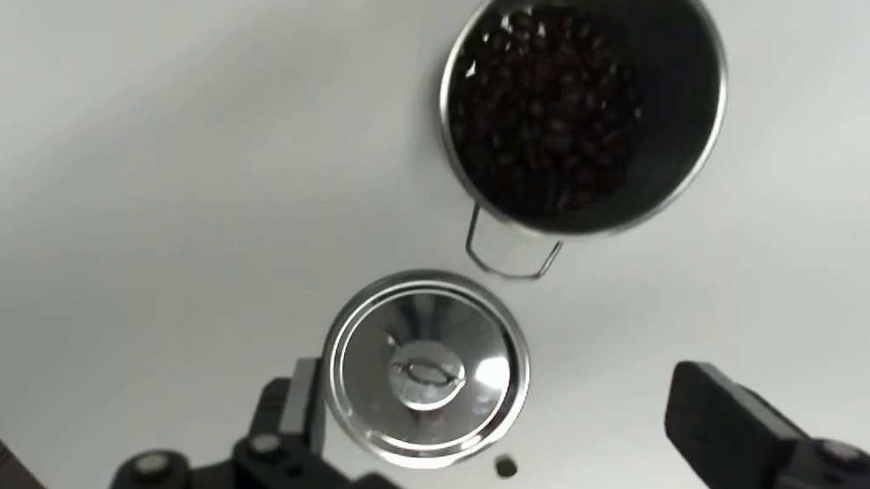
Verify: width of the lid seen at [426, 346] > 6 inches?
No
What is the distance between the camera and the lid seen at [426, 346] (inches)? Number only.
12.2
